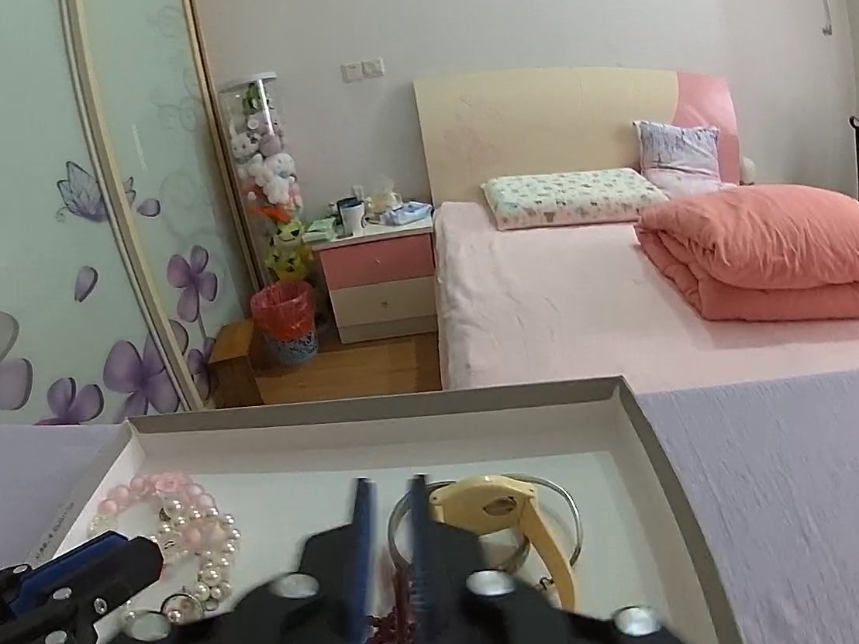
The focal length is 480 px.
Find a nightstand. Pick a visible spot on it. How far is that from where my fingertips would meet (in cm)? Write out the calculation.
Where the fingertips would meet: at (394, 503), depth ≈ 12.9 cm
Nightstand: at (381, 272), depth ≈ 181.8 cm
Forward = object depth - fingertip depth = 181.8 - 12.9 = 168.9 cm
Right of the fingertips ≈ -3.9 cm
Down from the fingertips ≈ -41.7 cm
Total distance = √(forward² + right² + down²) = √(168.9² + (-3.9)² + (-41.7)²) = 174.0 cm
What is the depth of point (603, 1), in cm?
144.1
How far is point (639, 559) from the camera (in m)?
0.18
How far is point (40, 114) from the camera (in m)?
0.87
